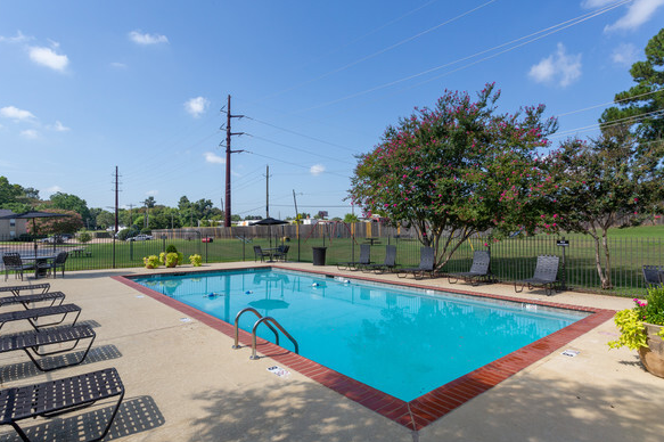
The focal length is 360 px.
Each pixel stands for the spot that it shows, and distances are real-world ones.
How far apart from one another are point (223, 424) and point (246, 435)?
0.28 meters

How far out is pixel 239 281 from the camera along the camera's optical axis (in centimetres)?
1407

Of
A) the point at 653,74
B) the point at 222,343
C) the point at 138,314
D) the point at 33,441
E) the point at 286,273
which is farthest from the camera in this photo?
the point at 653,74

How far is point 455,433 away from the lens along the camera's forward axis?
2931 millimetres

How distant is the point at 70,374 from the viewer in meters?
4.09

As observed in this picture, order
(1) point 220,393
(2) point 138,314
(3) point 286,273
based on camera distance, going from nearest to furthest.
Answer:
(1) point 220,393
(2) point 138,314
(3) point 286,273

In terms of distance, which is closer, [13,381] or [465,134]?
[13,381]

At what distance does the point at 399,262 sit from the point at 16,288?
15.0 meters

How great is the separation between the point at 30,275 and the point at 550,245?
24.7 meters

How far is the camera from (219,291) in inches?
482

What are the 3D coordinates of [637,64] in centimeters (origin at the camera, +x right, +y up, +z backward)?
(2868, 1467, -3431)

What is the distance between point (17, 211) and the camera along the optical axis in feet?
218

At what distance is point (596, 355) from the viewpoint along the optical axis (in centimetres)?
485

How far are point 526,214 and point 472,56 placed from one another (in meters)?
10.5

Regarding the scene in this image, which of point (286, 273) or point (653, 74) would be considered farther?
point (653, 74)

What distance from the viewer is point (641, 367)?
444 centimetres

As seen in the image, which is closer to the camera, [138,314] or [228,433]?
[228,433]

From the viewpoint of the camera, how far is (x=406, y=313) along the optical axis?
29.7 ft

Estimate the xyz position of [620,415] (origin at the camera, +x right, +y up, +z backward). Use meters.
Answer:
(2.62, -1.77, -3.25)

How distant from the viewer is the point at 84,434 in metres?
2.92

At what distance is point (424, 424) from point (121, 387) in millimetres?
2604

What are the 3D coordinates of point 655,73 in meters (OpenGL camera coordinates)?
(29.74, 13.52, -33.59)

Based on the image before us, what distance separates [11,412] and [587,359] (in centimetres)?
609
